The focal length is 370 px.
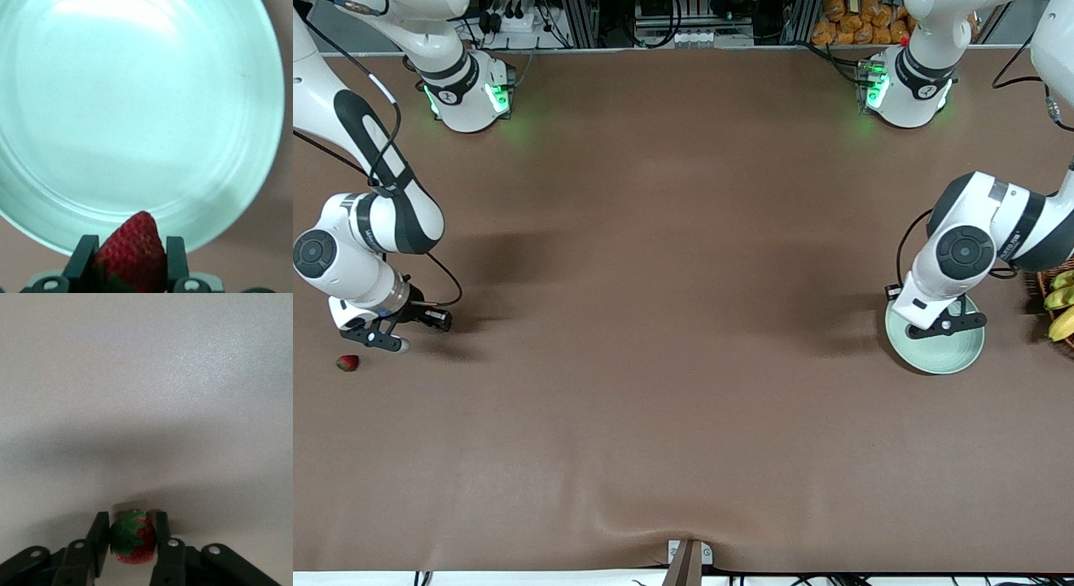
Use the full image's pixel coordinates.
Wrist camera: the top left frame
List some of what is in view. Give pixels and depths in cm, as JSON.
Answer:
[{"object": "red strawberry", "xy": [129, 264], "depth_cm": 13.4}, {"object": "plate", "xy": [109, 70], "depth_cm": 21.0}]

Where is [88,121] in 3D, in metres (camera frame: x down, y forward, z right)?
(-0.015, 0.224, -0.035)

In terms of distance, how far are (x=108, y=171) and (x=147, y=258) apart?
100 mm

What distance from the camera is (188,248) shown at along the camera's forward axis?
8.11 inches

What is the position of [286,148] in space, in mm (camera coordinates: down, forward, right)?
(1, 199, 76)

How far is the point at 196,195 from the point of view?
0.699 ft

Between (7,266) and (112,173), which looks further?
(7,266)

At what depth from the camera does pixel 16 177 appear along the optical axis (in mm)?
242

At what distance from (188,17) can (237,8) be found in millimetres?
28

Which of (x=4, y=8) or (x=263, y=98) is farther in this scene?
(x=4, y=8)

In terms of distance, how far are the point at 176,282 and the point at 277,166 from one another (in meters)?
0.108

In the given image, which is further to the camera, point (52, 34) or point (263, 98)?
point (52, 34)

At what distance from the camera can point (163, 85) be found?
0.668ft

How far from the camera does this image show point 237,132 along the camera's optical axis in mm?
195

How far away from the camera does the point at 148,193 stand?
227 millimetres

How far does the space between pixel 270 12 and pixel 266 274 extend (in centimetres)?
15.4

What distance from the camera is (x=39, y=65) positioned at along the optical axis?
0.725 ft

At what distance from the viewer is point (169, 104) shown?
0.676 feet
